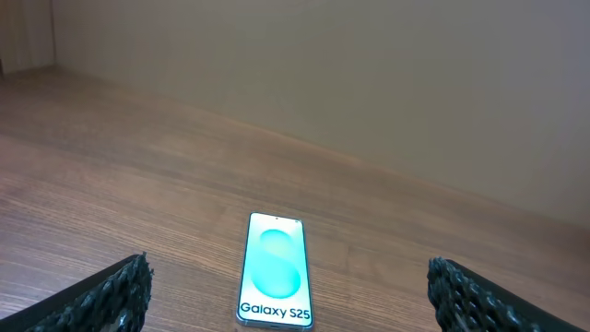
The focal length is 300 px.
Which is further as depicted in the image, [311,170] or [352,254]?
[311,170]

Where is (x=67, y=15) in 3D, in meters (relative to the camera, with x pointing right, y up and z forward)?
(-0.440, 0.293, 0.571)

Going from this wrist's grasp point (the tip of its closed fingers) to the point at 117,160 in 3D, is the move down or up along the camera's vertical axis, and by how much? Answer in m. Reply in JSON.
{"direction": "up", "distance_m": 0.043}

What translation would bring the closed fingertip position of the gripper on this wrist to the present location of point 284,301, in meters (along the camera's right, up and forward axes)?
(-0.010, -0.094, 0.188)

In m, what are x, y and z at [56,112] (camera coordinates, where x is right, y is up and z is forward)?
(-0.375, 0.085, 0.464)

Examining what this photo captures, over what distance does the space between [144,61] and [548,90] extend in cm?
76.2

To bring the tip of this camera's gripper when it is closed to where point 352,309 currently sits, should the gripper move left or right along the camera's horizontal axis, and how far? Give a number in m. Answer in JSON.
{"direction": "right", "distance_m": 0.059}

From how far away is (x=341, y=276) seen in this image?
0.337m

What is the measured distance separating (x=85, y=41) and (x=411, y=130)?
0.675m

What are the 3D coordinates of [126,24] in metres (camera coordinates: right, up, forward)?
(-0.323, 0.273, 0.566)

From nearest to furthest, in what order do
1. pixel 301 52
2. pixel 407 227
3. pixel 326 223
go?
pixel 326 223 → pixel 407 227 → pixel 301 52

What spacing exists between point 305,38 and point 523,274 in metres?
0.516

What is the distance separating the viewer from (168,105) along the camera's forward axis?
0.597 metres

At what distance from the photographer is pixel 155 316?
0.793 feet

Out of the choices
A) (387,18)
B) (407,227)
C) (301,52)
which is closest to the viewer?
(407,227)

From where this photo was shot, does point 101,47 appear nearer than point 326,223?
No

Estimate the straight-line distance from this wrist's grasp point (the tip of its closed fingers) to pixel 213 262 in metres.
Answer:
0.233

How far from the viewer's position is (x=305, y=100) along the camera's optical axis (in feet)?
1.945

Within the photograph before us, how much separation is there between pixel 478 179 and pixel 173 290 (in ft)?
2.024

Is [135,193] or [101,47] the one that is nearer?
[135,193]

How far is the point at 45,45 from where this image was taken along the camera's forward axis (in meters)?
0.586

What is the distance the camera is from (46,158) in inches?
14.49

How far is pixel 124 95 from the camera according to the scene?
0.583 m

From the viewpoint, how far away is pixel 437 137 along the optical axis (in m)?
0.594

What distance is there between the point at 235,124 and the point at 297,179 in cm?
20.4

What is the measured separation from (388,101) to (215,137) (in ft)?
1.092

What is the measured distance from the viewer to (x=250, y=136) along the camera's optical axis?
1.905 feet
